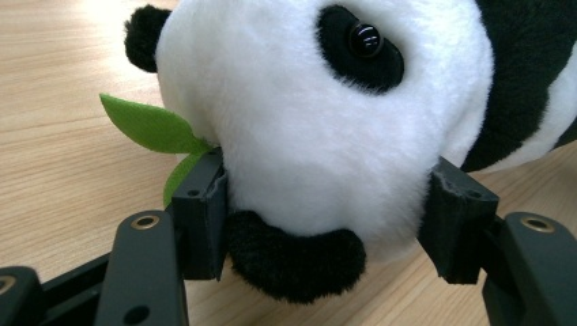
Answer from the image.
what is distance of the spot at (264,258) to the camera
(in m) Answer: 0.086
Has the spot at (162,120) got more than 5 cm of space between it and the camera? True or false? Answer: true
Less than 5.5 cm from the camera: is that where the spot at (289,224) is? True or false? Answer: false
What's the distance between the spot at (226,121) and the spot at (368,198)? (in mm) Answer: 49
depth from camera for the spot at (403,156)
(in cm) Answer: 8.6
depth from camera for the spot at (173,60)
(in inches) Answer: 4.0
